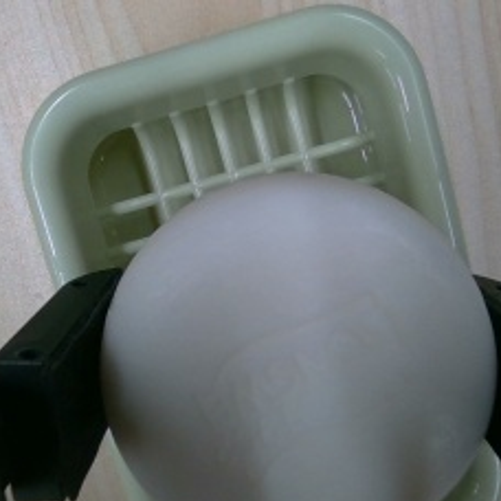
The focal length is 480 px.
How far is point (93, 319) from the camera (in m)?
0.074
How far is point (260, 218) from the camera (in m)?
0.064
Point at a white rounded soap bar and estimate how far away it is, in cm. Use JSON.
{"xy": [299, 357], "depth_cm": 6.2}
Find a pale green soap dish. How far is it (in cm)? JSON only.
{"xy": [293, 93], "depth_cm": 11.1}
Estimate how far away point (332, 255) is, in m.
0.063
